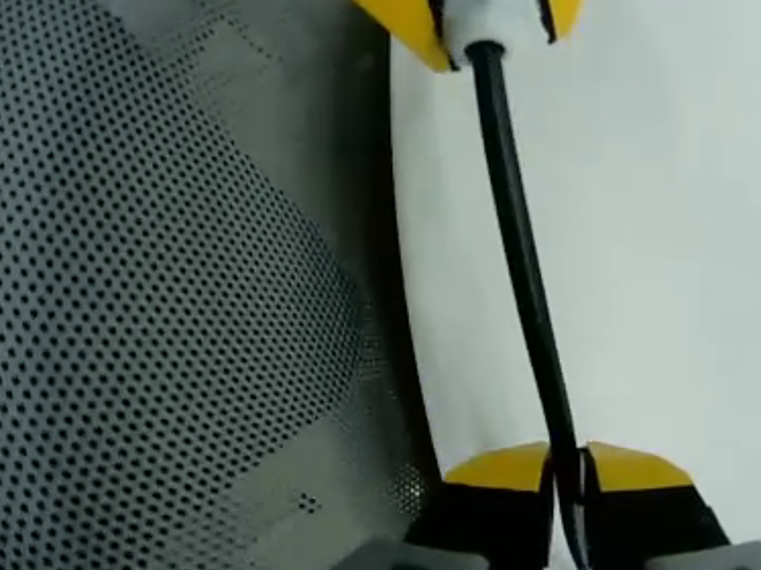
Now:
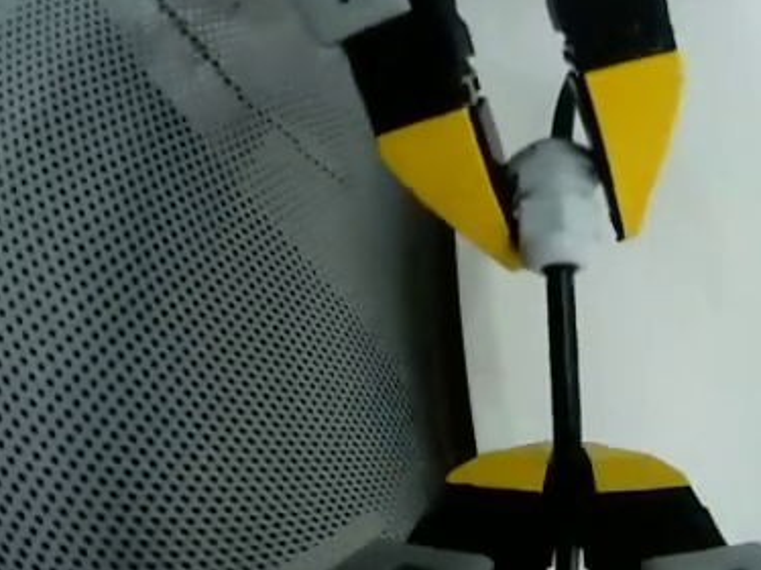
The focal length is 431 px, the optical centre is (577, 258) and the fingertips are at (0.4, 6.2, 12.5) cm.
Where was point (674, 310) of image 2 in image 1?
[627, 178]
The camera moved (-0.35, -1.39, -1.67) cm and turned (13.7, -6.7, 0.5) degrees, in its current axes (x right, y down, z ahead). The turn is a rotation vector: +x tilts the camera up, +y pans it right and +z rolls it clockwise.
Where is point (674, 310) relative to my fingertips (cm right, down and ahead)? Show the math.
In image 1: (627, 178)
Lens distortion: too large to triangulate
Estimated depth ≈ 20.1 cm
Right of the camera = (x - centre x) · depth / focal length = (674 - 577) · 20.1 / 431 = 4.5 cm
Down from the camera = (y - centre y) · depth / focal length = (310 - 258) · 20.1 / 431 = 2.4 cm
From the fingertips = (right, down, depth) - fingertips = (4.5, 2.4, 20.1) - (0.4, 6.2, 12.5) = (4.1, -3.8, 7.6) cm
If I closed now, would that point be between the fingertips? no
